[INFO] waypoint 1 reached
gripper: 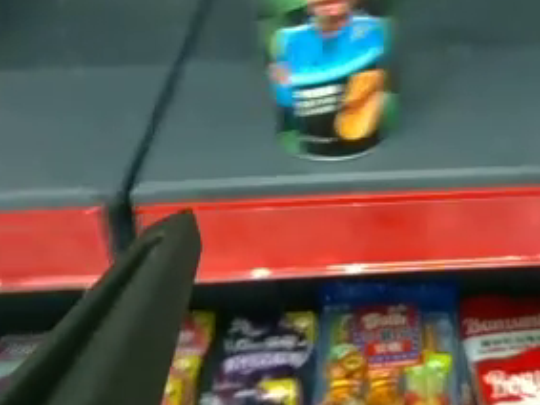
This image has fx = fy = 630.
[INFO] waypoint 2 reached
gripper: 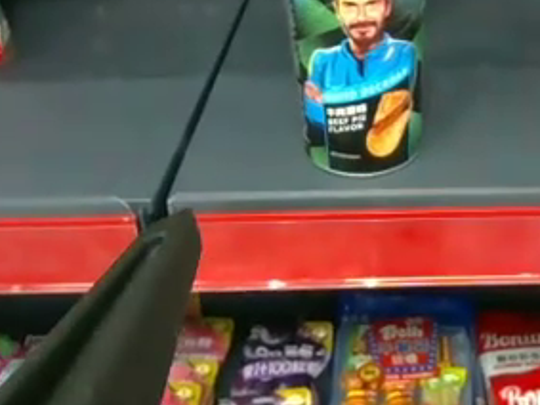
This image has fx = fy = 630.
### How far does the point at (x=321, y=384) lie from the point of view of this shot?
0.69 m

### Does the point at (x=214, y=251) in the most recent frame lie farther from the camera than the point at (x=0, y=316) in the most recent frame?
no

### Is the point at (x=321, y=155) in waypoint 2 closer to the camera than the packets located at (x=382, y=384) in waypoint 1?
yes

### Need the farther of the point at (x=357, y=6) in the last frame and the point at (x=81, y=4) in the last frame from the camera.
the point at (x=81, y=4) in the last frame

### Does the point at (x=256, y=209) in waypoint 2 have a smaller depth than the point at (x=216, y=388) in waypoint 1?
yes

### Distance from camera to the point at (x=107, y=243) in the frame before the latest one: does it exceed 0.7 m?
no

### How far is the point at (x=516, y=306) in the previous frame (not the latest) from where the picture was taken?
0.70 m

